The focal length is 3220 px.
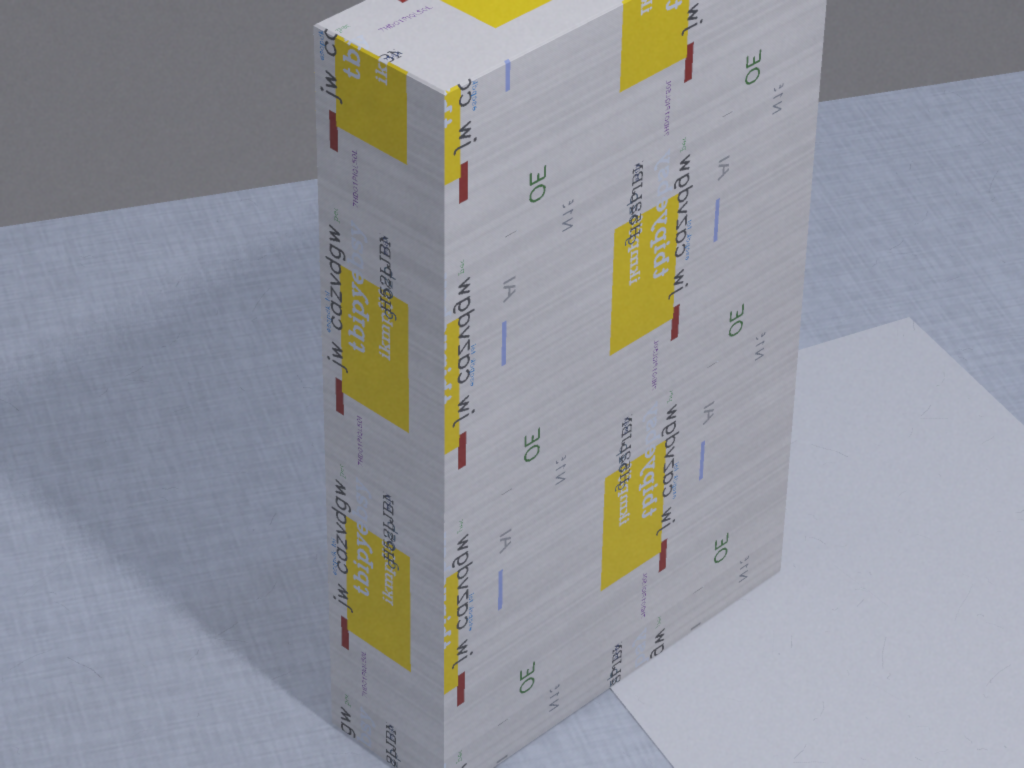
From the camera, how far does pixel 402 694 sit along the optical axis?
114.9 centimetres

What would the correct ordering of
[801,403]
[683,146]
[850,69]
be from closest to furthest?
[683,146], [801,403], [850,69]

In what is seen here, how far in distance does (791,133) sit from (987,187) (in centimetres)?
38.2

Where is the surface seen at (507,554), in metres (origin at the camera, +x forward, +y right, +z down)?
(1.121, -0.002, 0.059)

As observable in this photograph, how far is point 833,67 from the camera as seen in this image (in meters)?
3.279

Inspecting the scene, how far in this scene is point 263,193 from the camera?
1486mm

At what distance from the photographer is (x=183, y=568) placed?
1.267 m

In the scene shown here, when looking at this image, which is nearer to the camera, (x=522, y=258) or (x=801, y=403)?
(x=522, y=258)

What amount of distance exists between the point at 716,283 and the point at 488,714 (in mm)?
175

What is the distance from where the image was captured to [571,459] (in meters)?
1.124

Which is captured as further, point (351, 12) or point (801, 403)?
point (801, 403)

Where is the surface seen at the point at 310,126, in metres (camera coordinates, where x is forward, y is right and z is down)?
(3.174, -0.198, -0.253)

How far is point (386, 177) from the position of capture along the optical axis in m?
1.025

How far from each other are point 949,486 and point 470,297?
1.120 ft

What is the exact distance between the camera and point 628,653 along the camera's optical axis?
1.210 m

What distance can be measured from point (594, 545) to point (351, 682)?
0.102 metres

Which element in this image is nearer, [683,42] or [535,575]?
[683,42]

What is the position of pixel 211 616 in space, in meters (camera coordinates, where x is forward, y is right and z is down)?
(1.244, -0.116, 0.090)

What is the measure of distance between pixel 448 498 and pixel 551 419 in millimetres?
50

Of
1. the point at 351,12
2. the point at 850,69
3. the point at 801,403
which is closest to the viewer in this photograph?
the point at 351,12

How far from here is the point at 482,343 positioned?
41.56 inches

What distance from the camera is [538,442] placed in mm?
1105

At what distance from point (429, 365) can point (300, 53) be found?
2268 millimetres
